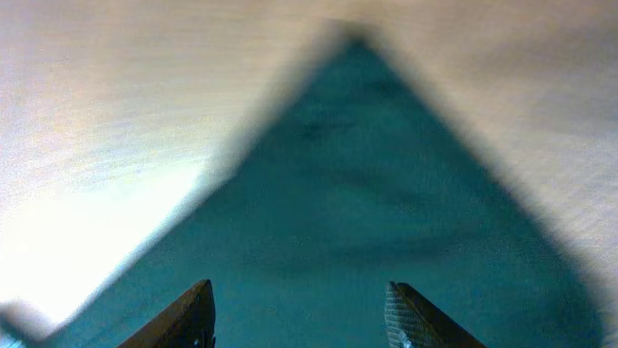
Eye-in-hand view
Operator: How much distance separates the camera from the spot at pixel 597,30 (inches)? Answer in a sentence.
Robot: The spot at pixel 597,30 is at a depth of 4.6 inches.
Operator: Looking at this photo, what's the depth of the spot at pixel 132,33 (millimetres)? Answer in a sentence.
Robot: The camera is separated from the spot at pixel 132,33 by 205 millimetres.
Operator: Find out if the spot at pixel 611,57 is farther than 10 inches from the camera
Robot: no
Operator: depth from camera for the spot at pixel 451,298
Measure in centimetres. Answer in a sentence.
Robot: Along the camera's viewing axis, the spot at pixel 451,298 is 16.1 centimetres out.
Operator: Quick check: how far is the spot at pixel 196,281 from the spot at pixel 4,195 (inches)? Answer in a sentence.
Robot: The estimated distance from the spot at pixel 4,195 to the spot at pixel 196,281 is 8.8 inches.
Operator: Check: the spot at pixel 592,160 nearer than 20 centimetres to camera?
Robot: yes
